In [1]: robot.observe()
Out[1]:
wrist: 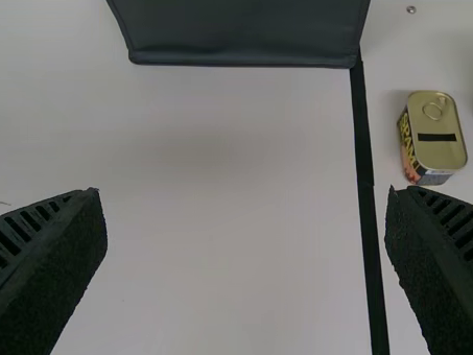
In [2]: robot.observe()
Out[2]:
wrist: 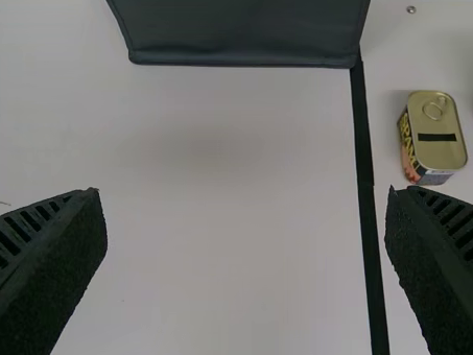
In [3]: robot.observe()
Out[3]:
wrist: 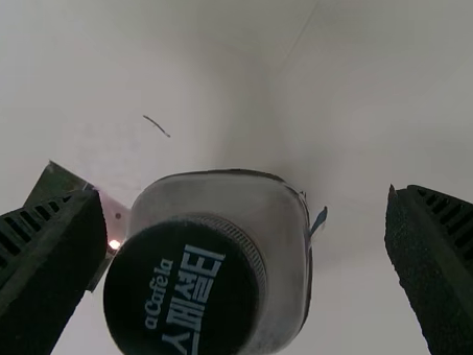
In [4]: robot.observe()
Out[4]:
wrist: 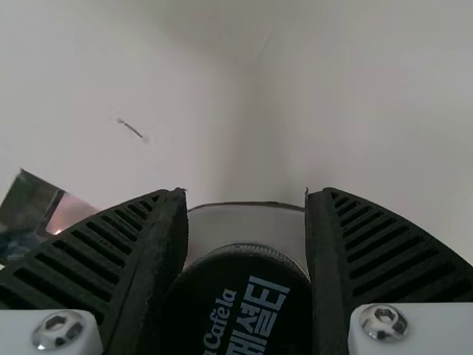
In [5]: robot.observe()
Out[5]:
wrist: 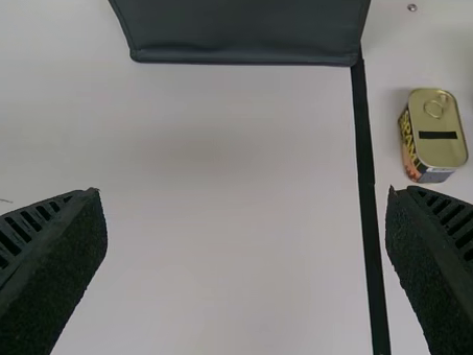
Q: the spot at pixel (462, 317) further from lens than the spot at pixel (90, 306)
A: Nope
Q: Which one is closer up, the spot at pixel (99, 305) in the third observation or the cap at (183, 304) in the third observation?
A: The cap at (183, 304) in the third observation
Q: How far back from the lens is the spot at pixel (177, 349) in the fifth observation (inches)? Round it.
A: About 16 inches
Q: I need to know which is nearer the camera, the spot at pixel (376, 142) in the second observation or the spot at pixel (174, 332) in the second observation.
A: The spot at pixel (174, 332) in the second observation
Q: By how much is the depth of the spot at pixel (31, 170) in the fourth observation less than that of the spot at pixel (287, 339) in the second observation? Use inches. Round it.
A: 5 inches
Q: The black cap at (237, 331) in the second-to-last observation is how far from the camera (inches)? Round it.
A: About 4 inches
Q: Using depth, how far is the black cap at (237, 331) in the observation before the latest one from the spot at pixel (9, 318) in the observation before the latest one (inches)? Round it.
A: About 2 inches
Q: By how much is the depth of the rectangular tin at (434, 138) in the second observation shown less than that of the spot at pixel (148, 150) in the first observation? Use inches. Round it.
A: 3 inches
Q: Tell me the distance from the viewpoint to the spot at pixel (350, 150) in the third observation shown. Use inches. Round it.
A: About 10 inches
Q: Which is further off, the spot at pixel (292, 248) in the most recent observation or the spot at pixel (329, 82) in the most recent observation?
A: The spot at pixel (329, 82) in the most recent observation
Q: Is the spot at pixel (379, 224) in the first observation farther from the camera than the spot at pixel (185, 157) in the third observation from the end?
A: Yep
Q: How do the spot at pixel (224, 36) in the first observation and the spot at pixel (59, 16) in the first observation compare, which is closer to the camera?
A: The spot at pixel (224, 36) in the first observation
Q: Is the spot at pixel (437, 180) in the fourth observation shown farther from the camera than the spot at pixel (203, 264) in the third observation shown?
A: Yep
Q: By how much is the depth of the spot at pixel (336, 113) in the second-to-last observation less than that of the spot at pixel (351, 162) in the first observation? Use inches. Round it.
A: 8 inches
